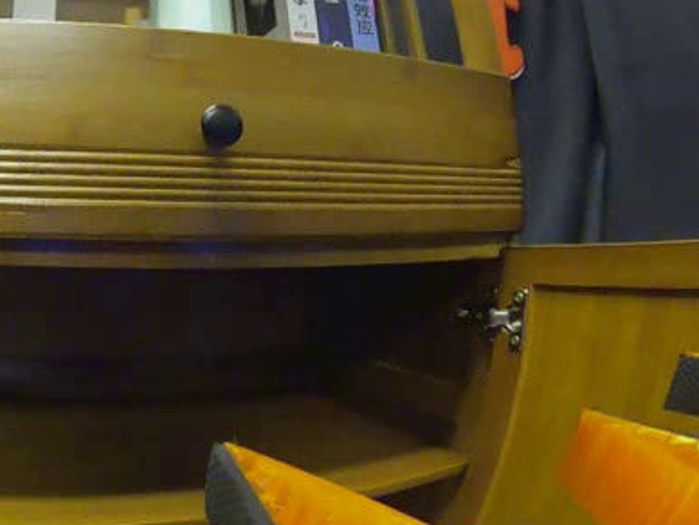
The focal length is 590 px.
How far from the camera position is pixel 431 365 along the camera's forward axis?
1.795ft

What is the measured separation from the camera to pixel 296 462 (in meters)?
0.483

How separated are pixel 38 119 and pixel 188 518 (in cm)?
31.0

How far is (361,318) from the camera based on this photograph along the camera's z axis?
670mm

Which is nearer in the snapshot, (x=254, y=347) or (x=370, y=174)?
(x=370, y=174)

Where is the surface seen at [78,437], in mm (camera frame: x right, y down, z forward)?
(-238, 197, 484)

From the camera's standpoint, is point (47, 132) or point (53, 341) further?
point (53, 341)

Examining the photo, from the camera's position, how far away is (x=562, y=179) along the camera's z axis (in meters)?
1.144

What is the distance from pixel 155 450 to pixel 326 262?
0.890 ft

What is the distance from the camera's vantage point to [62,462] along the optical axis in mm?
415

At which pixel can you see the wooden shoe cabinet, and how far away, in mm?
(139, 128), 289 mm

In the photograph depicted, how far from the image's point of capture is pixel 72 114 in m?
0.268

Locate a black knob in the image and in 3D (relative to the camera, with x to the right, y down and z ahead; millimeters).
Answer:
(220, 125), at (-69, -86, 304)

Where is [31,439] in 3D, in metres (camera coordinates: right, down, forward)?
(-0.272, 0.197, 0.453)

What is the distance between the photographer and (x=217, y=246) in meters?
0.323

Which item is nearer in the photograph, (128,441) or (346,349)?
(128,441)

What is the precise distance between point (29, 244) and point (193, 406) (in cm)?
41.7

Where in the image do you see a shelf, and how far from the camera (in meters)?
[163, 462], 0.456 meters

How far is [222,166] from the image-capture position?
317 millimetres

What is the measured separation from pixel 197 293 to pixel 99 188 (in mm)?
414

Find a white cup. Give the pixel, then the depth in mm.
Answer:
(191,2), 449 mm
